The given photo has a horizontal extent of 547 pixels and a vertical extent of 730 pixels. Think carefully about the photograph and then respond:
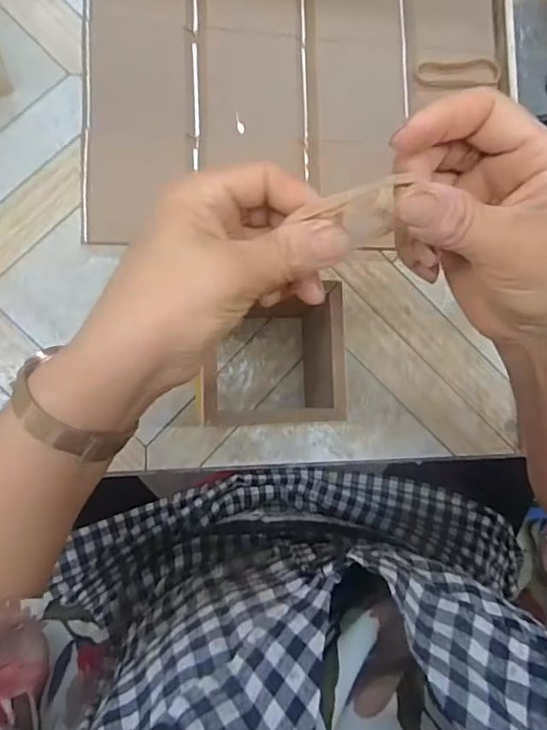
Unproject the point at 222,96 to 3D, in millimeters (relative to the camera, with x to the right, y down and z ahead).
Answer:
(-40, -210, 418)

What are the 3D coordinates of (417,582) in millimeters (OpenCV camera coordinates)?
(70, 106, 261)

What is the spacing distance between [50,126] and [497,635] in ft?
1.417

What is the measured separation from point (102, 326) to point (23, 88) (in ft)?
0.956

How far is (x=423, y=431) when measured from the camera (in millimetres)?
429

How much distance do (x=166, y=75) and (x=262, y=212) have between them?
24.3 cm

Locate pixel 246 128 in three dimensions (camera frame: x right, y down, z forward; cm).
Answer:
(-2.1, -18.4, 41.7)

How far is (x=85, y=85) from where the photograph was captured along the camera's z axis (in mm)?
406

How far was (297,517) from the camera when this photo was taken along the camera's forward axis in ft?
1.610

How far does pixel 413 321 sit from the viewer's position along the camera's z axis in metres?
0.436

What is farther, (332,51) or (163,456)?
(332,51)

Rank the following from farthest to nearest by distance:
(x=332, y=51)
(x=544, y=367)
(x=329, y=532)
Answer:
(x=329, y=532) > (x=332, y=51) > (x=544, y=367)

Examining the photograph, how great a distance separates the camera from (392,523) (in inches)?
21.12

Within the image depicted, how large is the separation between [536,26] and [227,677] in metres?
0.559

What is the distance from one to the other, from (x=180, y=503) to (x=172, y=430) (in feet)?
0.515

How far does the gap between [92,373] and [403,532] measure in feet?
1.331

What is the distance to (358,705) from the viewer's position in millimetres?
231

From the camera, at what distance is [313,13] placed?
0.436 m

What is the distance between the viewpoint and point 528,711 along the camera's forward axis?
0.213 metres

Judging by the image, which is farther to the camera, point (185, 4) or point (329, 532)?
point (329, 532)

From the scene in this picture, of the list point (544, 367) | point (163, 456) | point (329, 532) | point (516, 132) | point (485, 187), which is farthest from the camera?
point (329, 532)

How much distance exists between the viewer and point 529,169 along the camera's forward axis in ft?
0.711

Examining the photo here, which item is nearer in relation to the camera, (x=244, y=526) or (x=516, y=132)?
(x=516, y=132)
